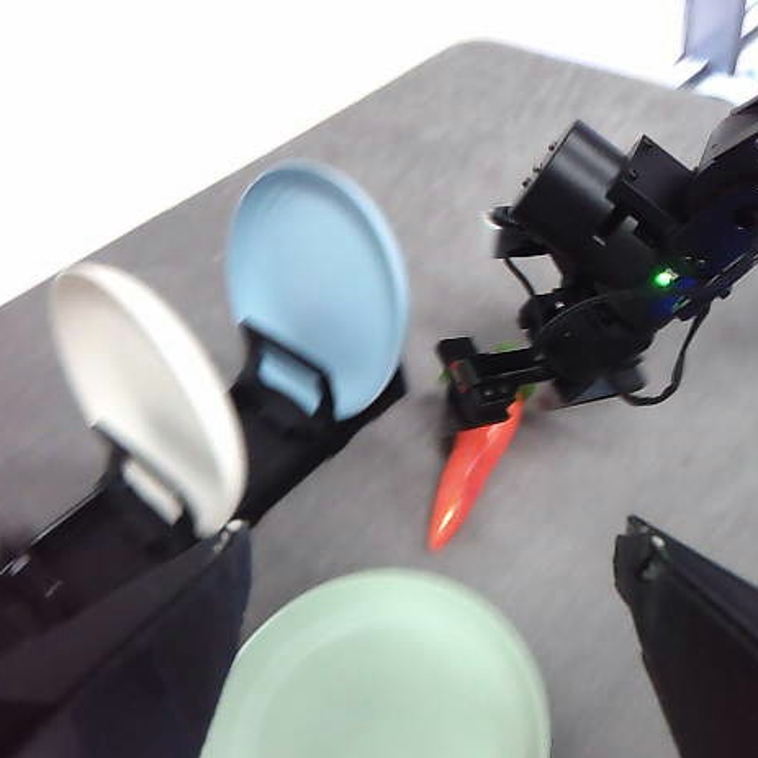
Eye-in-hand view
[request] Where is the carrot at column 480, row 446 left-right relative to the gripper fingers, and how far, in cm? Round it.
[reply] It's 3 centimeters right.
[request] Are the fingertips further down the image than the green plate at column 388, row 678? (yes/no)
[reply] No.
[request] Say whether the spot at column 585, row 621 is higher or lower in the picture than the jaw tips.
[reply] The spot at column 585, row 621 is lower in the picture.
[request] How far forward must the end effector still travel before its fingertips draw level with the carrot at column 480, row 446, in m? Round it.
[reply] I'd say 0.40 meters.
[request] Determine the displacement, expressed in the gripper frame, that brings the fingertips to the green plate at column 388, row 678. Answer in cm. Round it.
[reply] You'd move 3 centimeters left, 26 centimeters down and 27 centimeters forward.
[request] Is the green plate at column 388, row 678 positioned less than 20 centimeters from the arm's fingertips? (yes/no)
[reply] no
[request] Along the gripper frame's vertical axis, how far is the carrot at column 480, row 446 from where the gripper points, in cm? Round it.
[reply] The gripper's vertical error to the carrot at column 480, row 446, expressed in its own frame, is 16 centimeters down.
